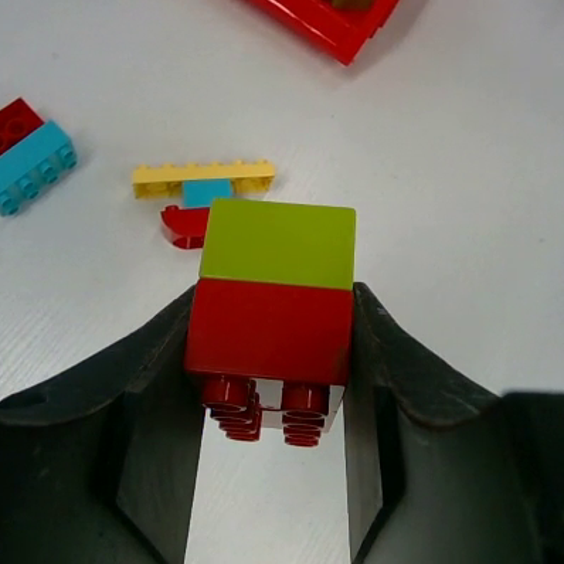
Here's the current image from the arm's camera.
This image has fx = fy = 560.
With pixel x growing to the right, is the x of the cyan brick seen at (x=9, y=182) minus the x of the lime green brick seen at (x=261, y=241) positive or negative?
Negative.
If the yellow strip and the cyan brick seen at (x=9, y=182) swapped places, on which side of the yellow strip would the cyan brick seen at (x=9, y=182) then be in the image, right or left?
Right.
